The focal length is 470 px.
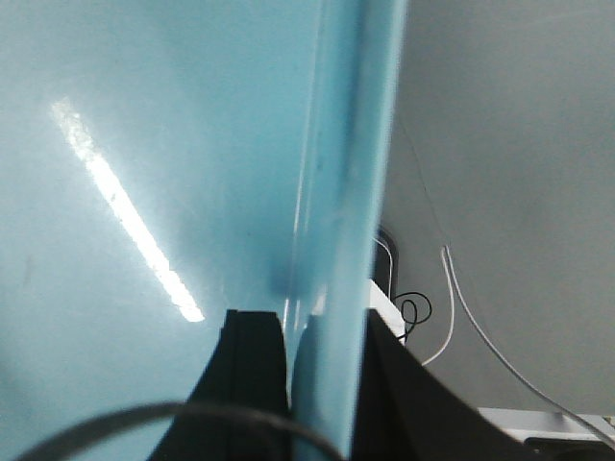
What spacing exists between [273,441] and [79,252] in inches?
4.64

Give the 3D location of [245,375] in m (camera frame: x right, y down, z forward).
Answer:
(-0.011, 0.030, 0.088)

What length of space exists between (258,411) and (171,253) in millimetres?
95

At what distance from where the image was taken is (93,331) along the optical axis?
0.573ft

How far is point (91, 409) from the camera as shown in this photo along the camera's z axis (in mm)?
184

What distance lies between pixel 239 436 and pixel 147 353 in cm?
11.9

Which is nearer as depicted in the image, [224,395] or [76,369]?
[224,395]

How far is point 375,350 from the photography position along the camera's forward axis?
90 mm

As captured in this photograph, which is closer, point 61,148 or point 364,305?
point 364,305

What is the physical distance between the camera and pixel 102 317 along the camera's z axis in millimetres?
174

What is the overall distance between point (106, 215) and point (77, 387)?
2.76 inches

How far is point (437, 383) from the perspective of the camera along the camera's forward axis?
8.1cm

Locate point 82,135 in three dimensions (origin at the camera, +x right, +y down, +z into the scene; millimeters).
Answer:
(-72, -25, 153)

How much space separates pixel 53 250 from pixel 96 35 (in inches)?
2.92

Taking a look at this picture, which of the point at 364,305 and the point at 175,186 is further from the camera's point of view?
the point at 175,186

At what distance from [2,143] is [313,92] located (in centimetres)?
10.4

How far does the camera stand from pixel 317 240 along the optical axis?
14.3 centimetres

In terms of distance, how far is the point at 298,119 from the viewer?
15.2 centimetres

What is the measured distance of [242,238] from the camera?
161 millimetres

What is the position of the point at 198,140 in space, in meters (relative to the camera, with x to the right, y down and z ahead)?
(-0.035, -0.024, 0.154)

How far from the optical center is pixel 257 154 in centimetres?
15.5
